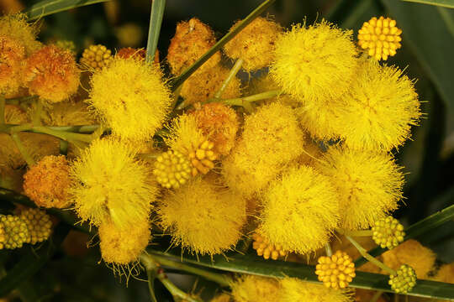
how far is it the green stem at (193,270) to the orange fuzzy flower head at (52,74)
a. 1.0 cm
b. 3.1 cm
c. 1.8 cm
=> b. 3.1 cm
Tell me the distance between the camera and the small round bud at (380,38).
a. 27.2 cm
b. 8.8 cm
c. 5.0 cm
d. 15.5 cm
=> b. 8.8 cm
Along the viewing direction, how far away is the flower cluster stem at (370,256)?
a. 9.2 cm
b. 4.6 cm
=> a. 9.2 cm
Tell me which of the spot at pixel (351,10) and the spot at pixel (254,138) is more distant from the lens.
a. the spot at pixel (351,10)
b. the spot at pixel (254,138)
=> a. the spot at pixel (351,10)
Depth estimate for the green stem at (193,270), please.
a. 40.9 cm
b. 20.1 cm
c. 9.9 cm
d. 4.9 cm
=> c. 9.9 cm
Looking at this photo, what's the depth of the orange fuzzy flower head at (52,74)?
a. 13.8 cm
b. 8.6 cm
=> b. 8.6 cm
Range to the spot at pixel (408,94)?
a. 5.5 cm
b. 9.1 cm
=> b. 9.1 cm
